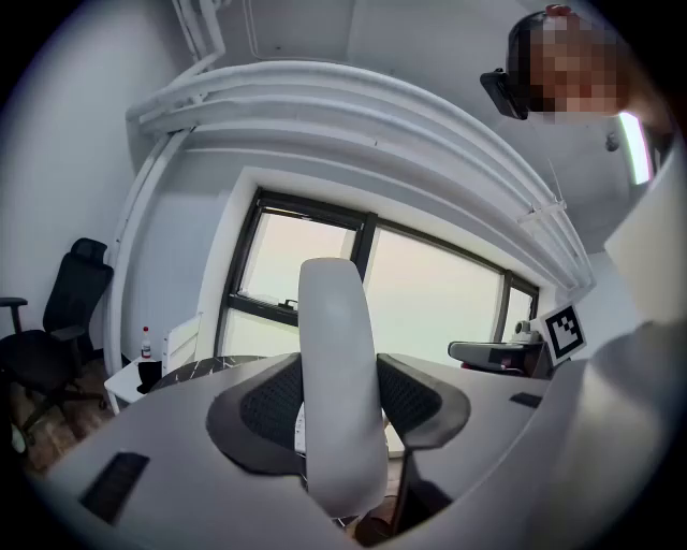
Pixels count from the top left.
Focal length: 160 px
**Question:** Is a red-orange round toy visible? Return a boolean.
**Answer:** false

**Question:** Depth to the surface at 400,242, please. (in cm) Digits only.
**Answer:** 127.9

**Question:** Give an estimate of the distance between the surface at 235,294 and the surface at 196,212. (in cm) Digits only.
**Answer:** 63.4

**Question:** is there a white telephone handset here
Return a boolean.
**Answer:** true

